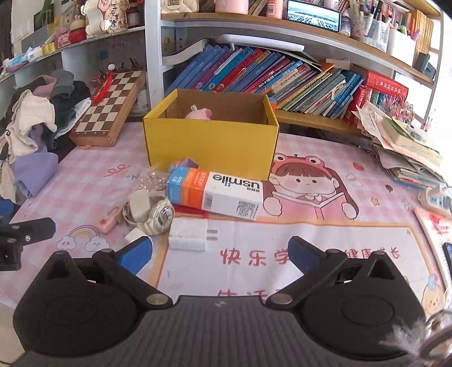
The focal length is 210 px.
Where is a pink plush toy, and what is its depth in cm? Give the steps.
Pixel: (198, 113)
Opposite edges: (190, 111), (212, 113)
Size in the image = √((212 - 190)² + (113 - 111)²) = 22 px
Real size ≈ 5.3 cm
Depth = focal length · real size / size in the image = 210 · 5.3 / 22 = 50.6 cm
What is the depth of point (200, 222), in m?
0.294
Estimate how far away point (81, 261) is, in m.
0.075
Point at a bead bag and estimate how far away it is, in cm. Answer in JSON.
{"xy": [151, 179], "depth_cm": 37.2}
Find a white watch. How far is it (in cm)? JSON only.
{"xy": [157, 215], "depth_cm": 28.1}
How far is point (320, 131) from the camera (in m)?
0.610
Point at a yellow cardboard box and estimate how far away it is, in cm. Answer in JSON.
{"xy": [212, 143], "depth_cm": 36.5}
